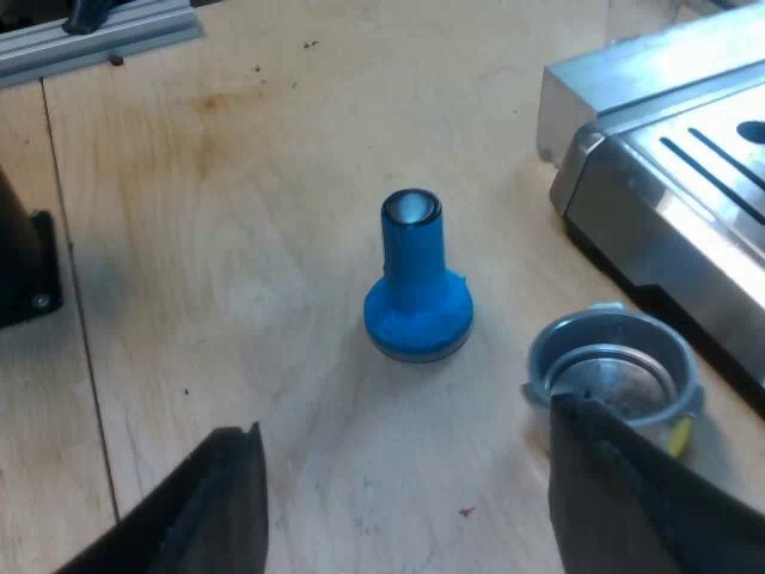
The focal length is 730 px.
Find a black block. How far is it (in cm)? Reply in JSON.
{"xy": [24, 263], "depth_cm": 36.1}
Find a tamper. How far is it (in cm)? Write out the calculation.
Position in the image: (415, 281)
Edge pixels: (418, 189), (418, 361)
Apparent span = 361 - 189 = 172 px
True span: about 7.7 cm
Depth = focal length * true span / apparent span = 730 * 7.7 / 172 = 32.7 cm
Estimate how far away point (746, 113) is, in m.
0.342
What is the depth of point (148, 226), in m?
0.404
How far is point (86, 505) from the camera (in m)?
0.291
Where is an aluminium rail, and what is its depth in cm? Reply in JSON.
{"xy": [97, 36], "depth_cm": 52.4}
